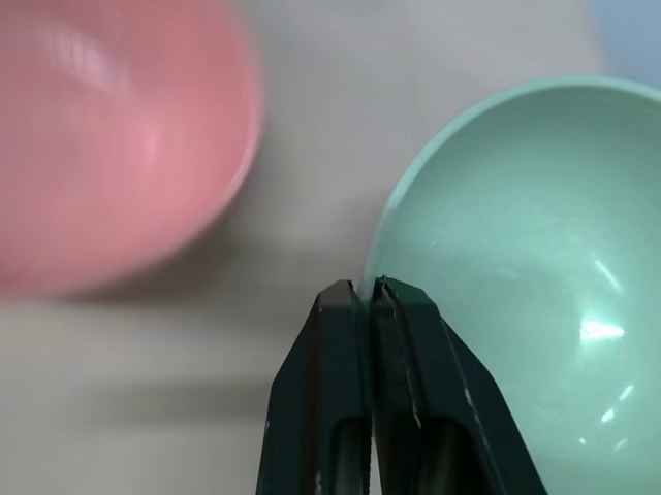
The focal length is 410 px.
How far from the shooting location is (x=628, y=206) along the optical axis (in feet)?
0.431

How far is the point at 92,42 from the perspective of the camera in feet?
0.600

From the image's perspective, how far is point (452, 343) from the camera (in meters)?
0.070

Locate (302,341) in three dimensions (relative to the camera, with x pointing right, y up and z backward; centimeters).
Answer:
(-0.4, -1.7, -7.2)

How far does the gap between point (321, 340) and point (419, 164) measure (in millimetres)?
57

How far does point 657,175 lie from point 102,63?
0.221m

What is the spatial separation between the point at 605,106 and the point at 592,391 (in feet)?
0.306

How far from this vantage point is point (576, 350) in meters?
0.138

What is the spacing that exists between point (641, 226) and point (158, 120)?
0.195m

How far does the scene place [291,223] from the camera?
0.661ft

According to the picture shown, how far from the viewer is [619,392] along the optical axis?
5.39 inches

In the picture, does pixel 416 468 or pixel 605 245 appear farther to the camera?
pixel 605 245

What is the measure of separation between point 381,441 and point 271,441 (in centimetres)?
2.1

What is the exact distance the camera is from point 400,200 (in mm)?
105

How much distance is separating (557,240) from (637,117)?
0.139ft

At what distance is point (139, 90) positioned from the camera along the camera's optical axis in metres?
0.187

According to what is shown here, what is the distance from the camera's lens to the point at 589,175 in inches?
5.05

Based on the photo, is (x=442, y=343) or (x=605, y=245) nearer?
(x=442, y=343)

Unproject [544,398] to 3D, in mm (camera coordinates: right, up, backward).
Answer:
(74, -51, -136)

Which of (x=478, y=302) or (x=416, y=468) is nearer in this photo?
(x=416, y=468)

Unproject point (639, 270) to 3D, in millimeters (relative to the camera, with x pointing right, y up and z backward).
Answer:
(106, -8, -135)
